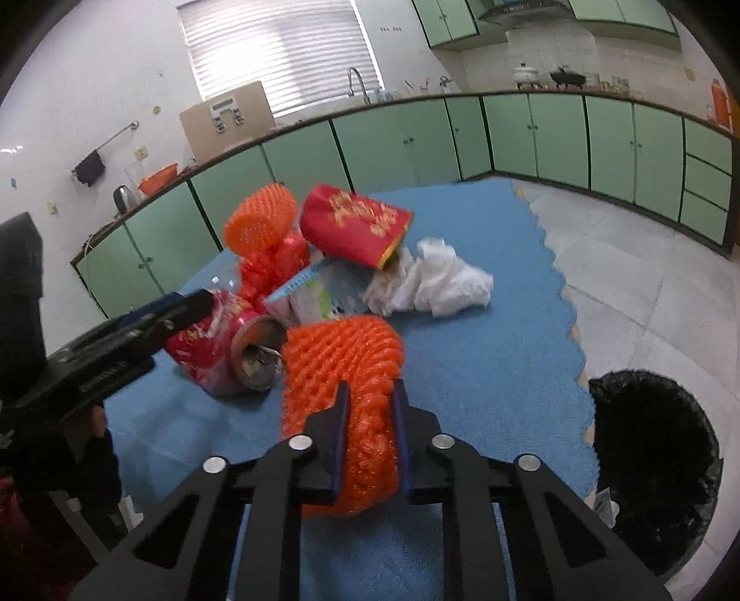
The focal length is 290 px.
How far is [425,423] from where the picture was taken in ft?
0.294

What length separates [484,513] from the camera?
0.050 m

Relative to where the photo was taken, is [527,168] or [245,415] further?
[527,168]

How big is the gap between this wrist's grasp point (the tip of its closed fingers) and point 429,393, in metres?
0.040

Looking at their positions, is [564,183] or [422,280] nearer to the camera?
[422,280]

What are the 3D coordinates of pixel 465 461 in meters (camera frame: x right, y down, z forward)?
(0.026, 0.040, 0.068)

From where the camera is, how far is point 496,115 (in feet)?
5.537

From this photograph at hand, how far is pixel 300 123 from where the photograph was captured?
1.287 meters

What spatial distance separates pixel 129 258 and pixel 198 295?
5.238 ft

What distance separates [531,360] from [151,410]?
315 mm

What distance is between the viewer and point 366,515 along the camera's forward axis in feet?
0.361

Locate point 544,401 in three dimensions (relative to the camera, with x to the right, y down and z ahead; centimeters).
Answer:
(9.0, 4.5, 12.3)

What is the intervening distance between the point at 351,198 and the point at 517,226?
172 millimetres

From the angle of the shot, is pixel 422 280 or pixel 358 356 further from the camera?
pixel 422 280

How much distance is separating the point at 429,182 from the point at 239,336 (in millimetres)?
1994

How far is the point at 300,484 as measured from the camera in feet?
0.214

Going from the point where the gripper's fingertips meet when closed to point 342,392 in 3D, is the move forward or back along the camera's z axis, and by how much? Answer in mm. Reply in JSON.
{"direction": "back", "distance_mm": 21}

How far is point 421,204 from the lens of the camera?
1.278ft

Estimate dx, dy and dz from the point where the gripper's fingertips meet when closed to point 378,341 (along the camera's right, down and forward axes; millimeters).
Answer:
(3, -24, 6)

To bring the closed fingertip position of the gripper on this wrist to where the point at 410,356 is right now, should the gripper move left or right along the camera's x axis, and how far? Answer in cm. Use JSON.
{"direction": "right", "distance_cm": 2.4}

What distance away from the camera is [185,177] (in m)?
1.123

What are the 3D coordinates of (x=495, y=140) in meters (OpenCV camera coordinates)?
(1.034, -1.447, 1.870)

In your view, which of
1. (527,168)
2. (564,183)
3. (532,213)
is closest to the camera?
(532,213)

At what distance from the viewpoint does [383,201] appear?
45.3cm

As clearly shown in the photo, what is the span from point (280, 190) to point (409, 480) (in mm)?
310

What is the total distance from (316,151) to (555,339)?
163.3 cm

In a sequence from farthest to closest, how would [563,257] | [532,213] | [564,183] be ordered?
[564,183], [563,257], [532,213]
